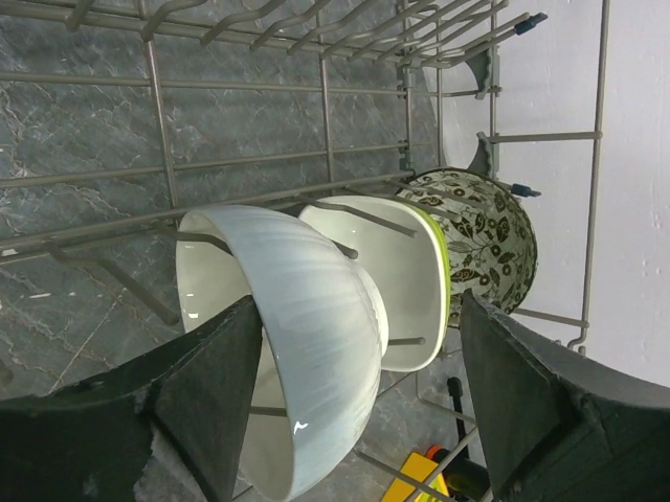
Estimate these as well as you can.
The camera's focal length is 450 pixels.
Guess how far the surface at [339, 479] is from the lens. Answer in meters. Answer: about 0.393 m
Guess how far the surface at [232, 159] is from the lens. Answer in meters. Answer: about 0.285 m
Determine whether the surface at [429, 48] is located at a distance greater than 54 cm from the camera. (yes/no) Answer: no
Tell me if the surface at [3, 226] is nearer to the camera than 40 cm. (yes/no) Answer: yes
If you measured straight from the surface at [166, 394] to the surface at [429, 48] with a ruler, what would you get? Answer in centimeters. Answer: about 34.4 cm
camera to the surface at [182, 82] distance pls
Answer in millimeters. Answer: about 257 mm
